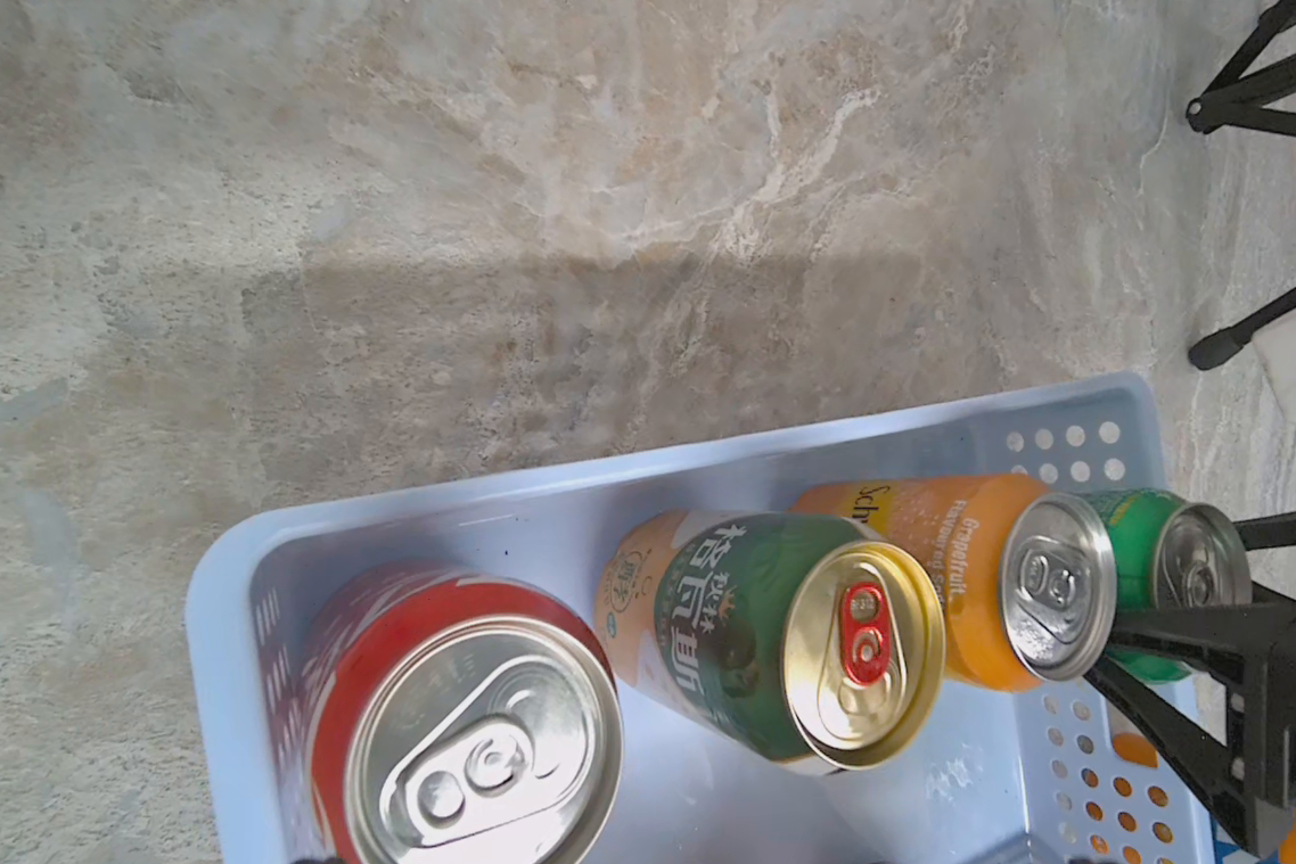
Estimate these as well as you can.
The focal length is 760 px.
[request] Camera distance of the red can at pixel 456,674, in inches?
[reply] 5.7 inches.
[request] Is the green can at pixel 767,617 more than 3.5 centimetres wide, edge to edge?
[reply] Yes.
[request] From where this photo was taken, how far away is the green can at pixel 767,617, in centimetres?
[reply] 18.5 centimetres.
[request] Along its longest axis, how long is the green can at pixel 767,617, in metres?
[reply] 0.110 metres.
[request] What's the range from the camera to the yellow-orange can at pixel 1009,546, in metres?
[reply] 0.218 metres.
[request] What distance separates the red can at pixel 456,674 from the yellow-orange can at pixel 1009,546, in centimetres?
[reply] 15.3 centimetres.
